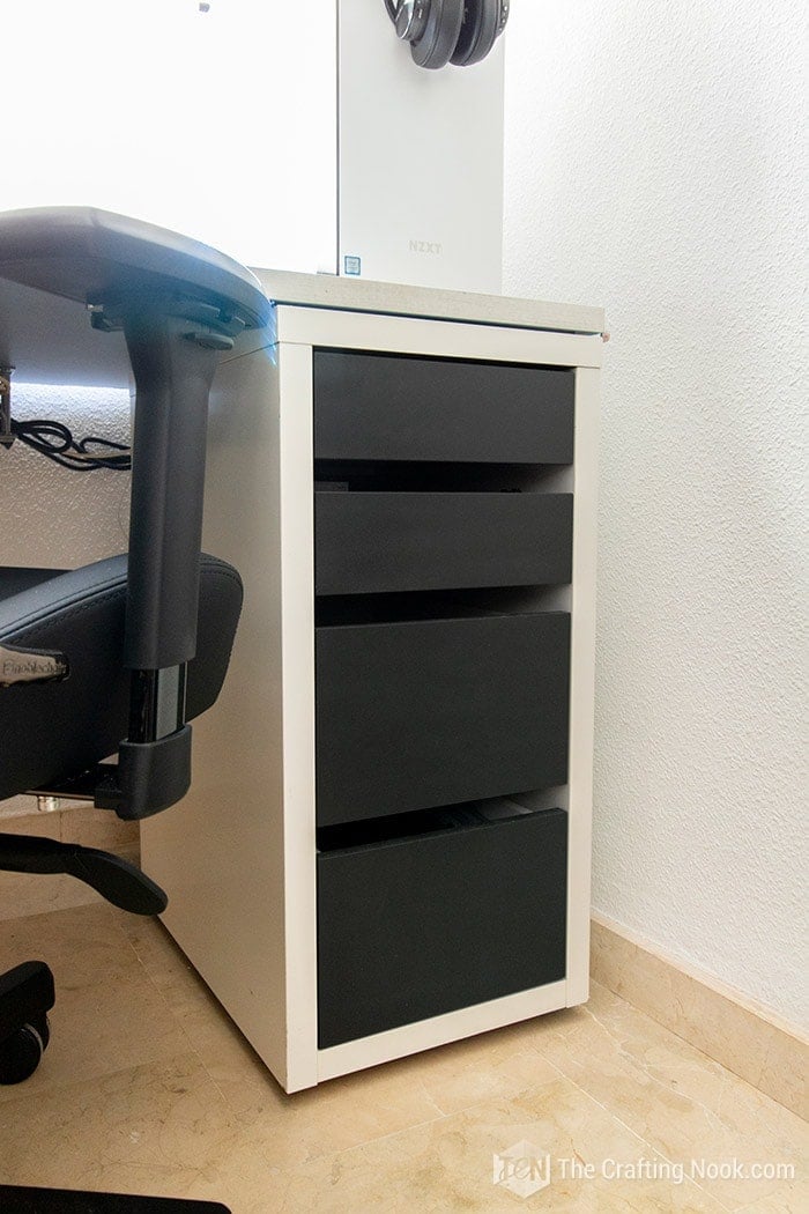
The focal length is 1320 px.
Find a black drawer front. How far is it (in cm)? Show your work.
Pixel: (440, 411)
Endpoints: (314, 404), (571, 417)
Span in the image = sqrt((571 - 314)^2 + (417 - 404)^2) = 257 px
Actual span: about 25.0 cm
Depth = focal length * actual span / span in the image = 1320 * 25.0 / 257 = 128.4 cm
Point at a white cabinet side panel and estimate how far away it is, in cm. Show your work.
Pixel: (239, 738)
Endpoints: (245, 356), (269, 1066)
Span in the image = sqrt((269 - 245)^2 + (1066 - 356)^2) = 710 px
Actual span: about 71.1 cm
Depth = focal length * actual span / span in the image = 1320 * 71.1 / 710 = 132.2 cm
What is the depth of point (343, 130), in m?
1.339
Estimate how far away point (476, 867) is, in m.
1.334
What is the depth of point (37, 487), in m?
1.656
